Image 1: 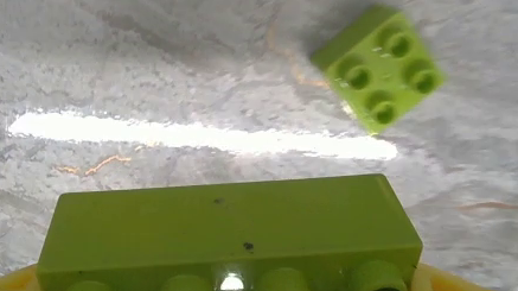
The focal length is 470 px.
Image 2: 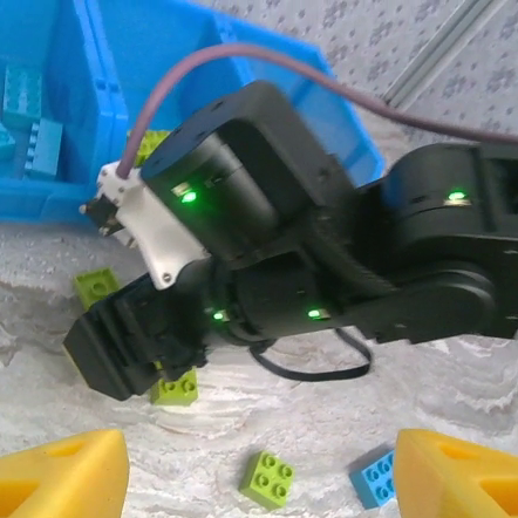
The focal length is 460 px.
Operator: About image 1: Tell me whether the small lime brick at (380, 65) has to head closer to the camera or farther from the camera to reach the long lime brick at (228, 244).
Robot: closer
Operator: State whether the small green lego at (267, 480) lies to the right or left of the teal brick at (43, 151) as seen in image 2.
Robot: right
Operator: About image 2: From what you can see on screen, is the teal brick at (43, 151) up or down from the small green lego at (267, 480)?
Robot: up
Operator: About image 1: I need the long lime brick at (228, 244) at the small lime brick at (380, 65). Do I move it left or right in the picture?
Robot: right
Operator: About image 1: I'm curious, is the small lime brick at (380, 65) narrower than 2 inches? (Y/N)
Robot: Y.
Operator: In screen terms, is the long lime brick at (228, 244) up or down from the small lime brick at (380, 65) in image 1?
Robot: down
